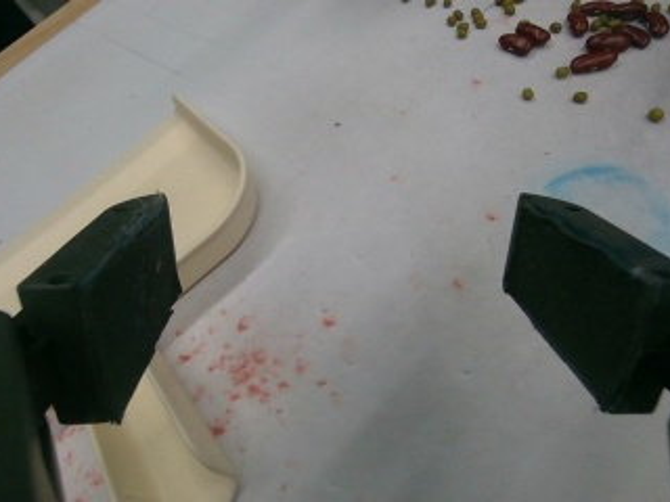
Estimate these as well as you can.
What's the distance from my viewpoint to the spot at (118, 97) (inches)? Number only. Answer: 10.7
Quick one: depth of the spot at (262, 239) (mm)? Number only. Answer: 186
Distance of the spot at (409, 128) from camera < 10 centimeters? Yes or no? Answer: no
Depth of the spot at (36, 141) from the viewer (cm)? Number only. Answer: 27.0
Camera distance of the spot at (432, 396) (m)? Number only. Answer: 0.139
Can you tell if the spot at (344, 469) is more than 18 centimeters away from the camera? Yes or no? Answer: no
